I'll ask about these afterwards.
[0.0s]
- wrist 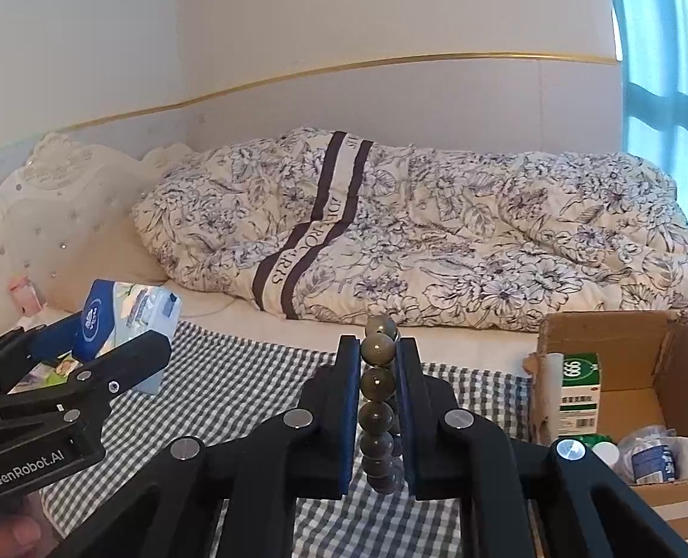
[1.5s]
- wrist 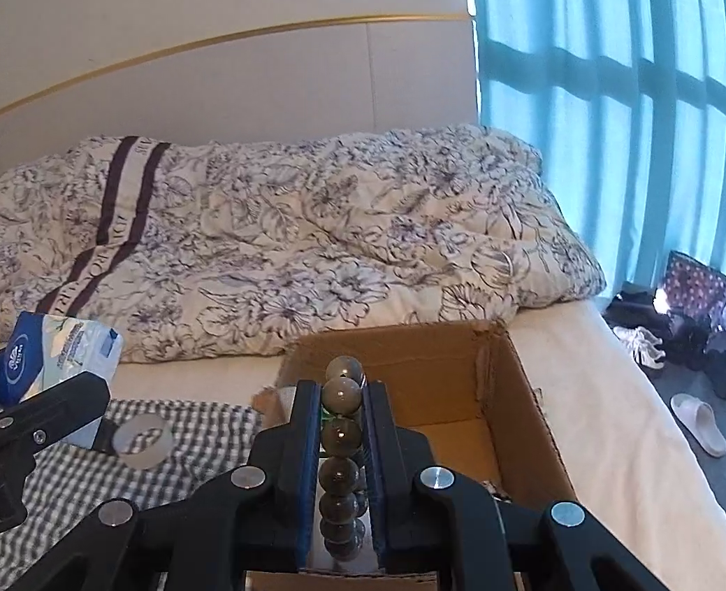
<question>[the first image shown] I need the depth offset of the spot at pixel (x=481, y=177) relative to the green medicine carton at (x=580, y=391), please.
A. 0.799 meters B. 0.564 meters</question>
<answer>B</answer>
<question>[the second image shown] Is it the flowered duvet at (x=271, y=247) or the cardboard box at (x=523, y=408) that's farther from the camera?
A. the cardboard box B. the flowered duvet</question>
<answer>B</answer>
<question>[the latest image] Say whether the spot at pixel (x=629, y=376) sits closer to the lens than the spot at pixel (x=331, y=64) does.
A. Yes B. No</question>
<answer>A</answer>
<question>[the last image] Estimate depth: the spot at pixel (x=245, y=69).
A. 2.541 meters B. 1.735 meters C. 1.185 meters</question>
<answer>C</answer>
